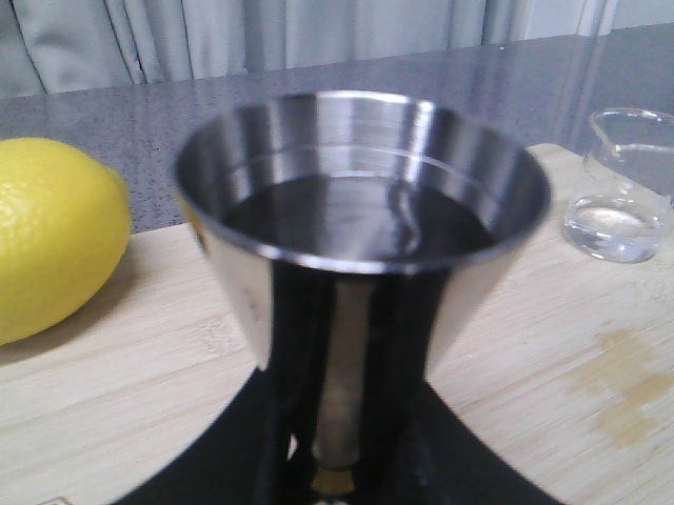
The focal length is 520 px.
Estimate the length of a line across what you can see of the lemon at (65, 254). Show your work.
True span: about 6.5 cm
Opposite edges: (65, 143), (65, 318)
Span in pixels = 318 - 143 = 175 px
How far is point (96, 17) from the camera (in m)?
0.485
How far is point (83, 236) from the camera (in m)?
0.184
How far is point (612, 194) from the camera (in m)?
0.250
